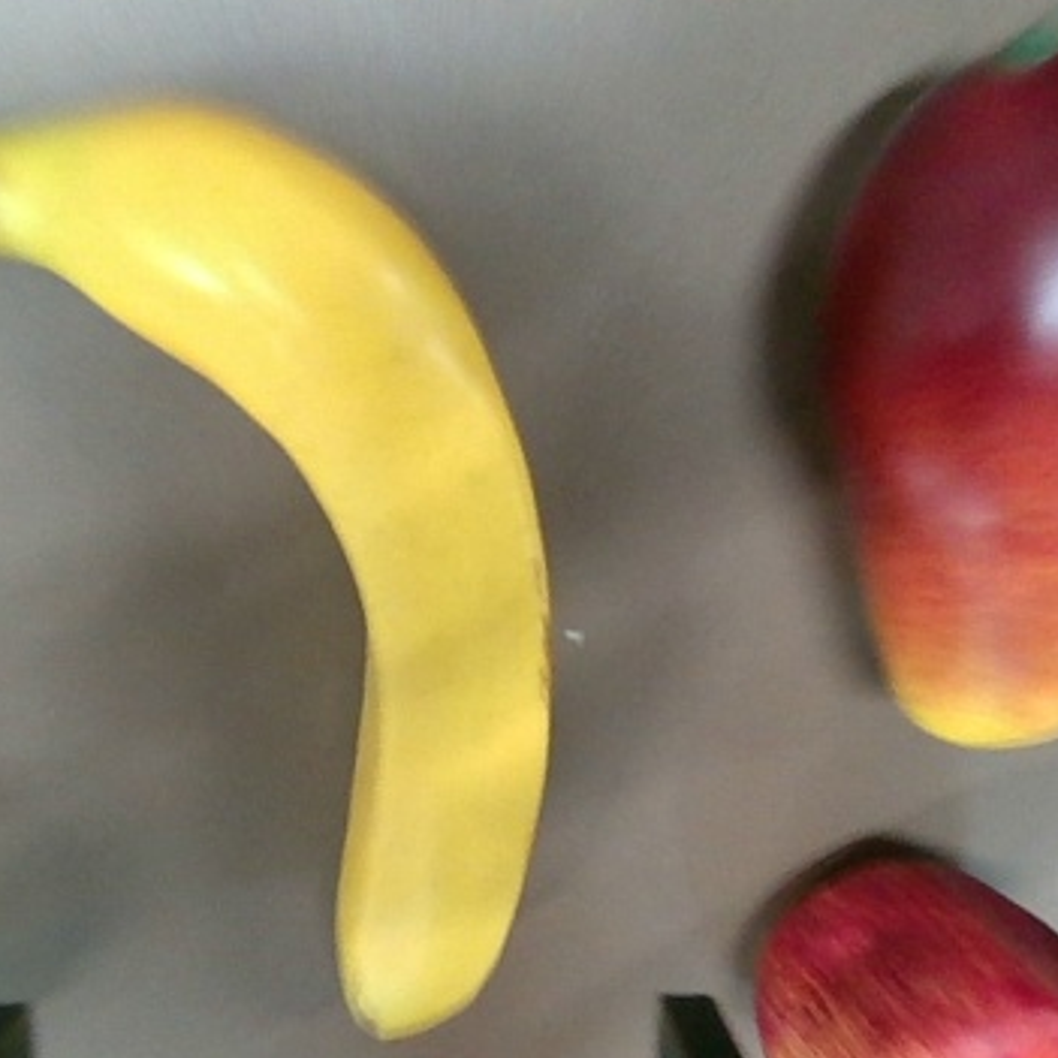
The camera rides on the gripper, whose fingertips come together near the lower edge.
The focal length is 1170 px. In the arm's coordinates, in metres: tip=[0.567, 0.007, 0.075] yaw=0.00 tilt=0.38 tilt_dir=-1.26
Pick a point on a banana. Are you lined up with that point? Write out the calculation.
Banana: at (206, 227)
Spot straight below the gripper: (322, 719)
Gap right in the image ≈ -0.012 m
Gap up in the image ≈ 0.102 m
Image right, in the arm's axes = (cos(yaw), sin(yaw)) = (cos(0.00), sin(0.00)) = (1.000, 0.000)
Image up, in the arm's axes = (-sin(yaw), cos(yaw)) = (0.000, 1.000)
Move = gap right * image right + gap up * image up = -0.012 * (1.000, 0.000) + 0.102 * (0.000, 1.000) = (-0.012, 0.102) m
Goal = tip + move = (0.567, 0.007) + (-0.012, 0.102) = (0.555, 0.109) m
Distance to move = sqrt((-0.012)^2 + 0.102^2) = 0.103 m
Lined up (within 0.02 m)? 0.103 >= 0.02, so no
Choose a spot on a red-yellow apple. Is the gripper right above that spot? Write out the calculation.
Red-yellow apple: at (935, 1026)
Spot straight below the gripper: (322, 719)
Gap right in the image ≈ 0.115 m
Gap up in the image ≈ -0.051 m
Image right, in the arm's axes = (cos(yaw), sin(yaw)) = (cos(0.00), sin(0.00)) = (1.000, 0.000)
Image up, in the arm's axes = (-sin(yaw), cos(yaw)) = (0.000, 1.000)
Move = gap right * image right + gap up * image up = 0.115 * (1.000, 0.000) + (-0.051) * (0.000, 1.000) = (0.115, -0.051) m
Goal = tip + move = (0.567, 0.007) + (0.115, -0.051) = (0.682, -0.044) m
Distance to move = sqrt(0.115^2 + (-0.051)^2) = 0.126 m
Lined up (within 0.02 m)? 0.126 >= 0.02, so no
